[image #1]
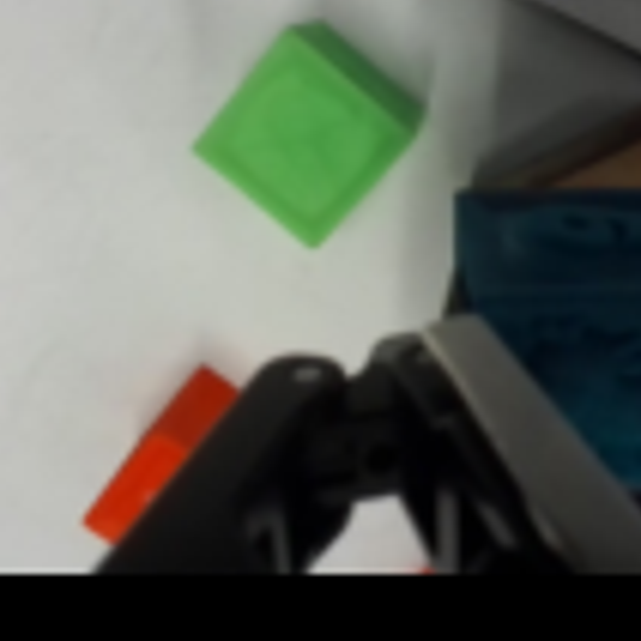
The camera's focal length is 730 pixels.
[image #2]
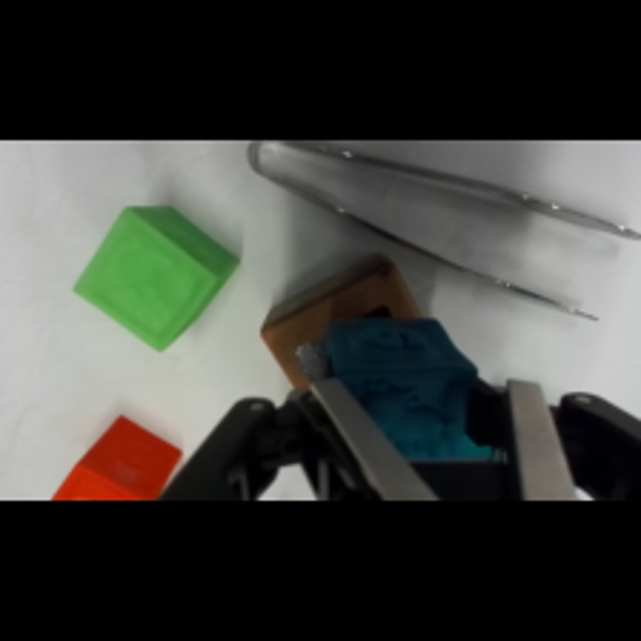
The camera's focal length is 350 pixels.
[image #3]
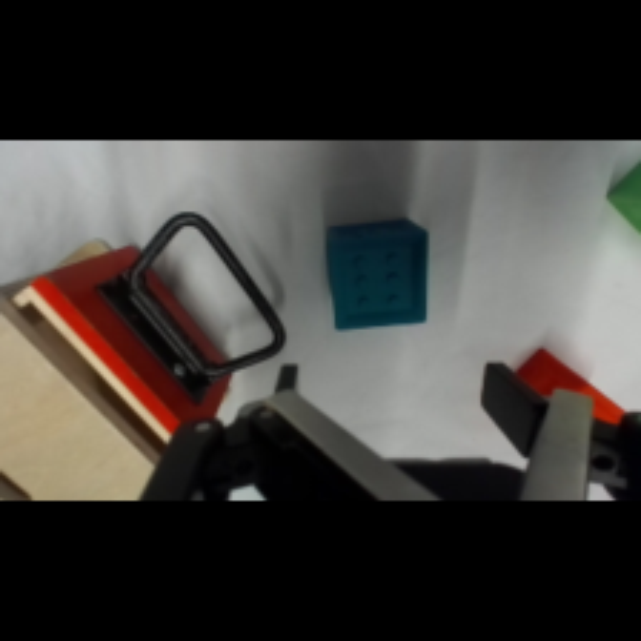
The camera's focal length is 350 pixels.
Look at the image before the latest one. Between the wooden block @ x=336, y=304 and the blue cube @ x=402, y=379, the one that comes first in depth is the blue cube.
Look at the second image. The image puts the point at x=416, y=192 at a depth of 20.8 centimetres.
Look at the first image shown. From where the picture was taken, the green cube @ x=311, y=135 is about 24.2 centimetres away.
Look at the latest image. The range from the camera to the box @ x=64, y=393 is 16.5 centimetres.
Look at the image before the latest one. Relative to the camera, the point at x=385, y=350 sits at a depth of 14.1 centimetres.
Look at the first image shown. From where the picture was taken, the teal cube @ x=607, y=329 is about 12.6 centimetres away.
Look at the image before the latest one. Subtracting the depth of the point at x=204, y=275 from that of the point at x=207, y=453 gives -8.6 centimetres.
